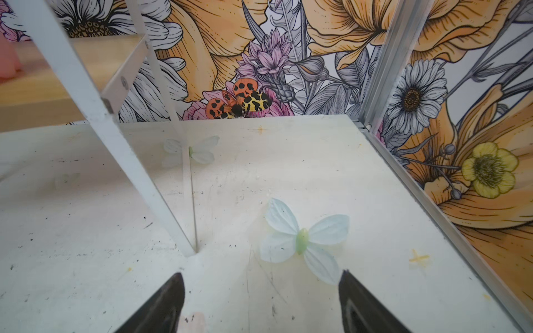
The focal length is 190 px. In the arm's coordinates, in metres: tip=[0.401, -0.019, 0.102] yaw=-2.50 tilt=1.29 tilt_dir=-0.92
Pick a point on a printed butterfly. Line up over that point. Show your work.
Printed butterfly: pixel (303, 241)
Spot straight below the gripper: (262, 327)
Error right in the picture: about 0.048 m
Error up in the picture: about 0.076 m
Picture right, in the arm's axes = (cos(yaw), sin(yaw)) = (cos(-2.50), sin(-2.50)) = (-0.801, -0.598)
Picture up, in the arm's axes = (-sin(yaw), cos(yaw)) = (0.598, -0.801)
Move = error right * picture right + error up * picture up = 0.048 * (-0.801, -0.598) + 0.076 * (0.598, -0.801) = (0.007, -0.090) m
Goal = tip + move = (0.401, -0.019) + (0.007, -0.090) = (0.408, -0.109) m
Distance to move = sqrt(0.007^2 + (-0.090)^2) = 0.090 m
Lined up before moving (within 0.02 m)? 0.090 >= 0.02, so no
